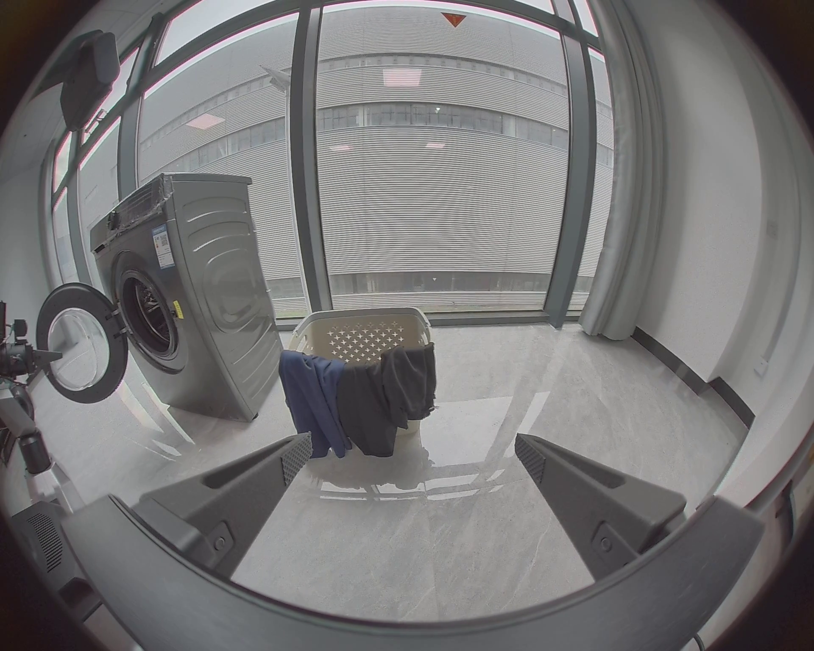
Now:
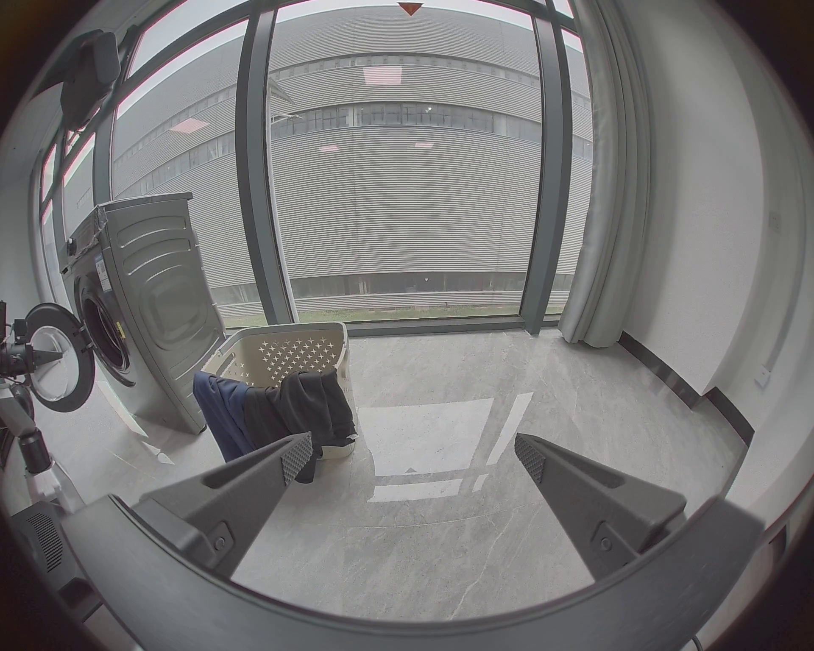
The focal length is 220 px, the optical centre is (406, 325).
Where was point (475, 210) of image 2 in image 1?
[509, 212]
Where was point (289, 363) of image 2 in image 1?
[356, 347]
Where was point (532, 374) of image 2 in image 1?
[561, 361]
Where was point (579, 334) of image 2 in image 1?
[598, 328]
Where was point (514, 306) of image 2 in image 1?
[539, 301]
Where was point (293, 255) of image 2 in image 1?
[339, 247]
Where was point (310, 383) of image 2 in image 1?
[414, 355]
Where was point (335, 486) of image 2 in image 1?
[409, 460]
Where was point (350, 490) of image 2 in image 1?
[423, 462]
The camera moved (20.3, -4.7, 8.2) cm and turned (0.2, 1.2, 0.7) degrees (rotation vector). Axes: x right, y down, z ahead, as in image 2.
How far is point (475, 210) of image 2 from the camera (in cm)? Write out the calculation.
In image 1: (509, 212)
Lens distortion: too large to triangulate
Depth by eye ≈ 104.4 cm
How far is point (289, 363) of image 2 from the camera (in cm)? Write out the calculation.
In image 1: (356, 347)
Lens distortion: too large to triangulate
Depth by eye ≈ 68.7 cm
